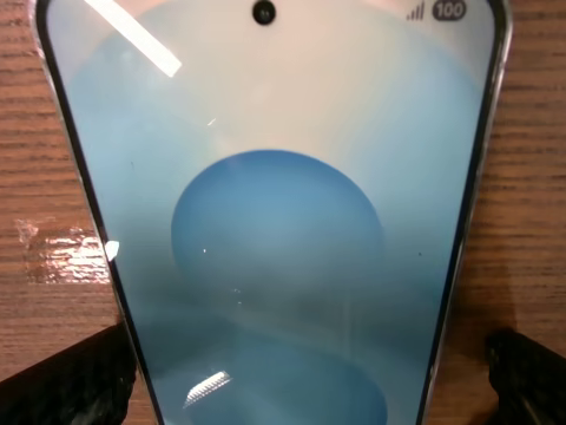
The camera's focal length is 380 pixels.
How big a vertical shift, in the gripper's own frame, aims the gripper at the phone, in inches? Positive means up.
2.3
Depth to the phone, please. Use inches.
2.5
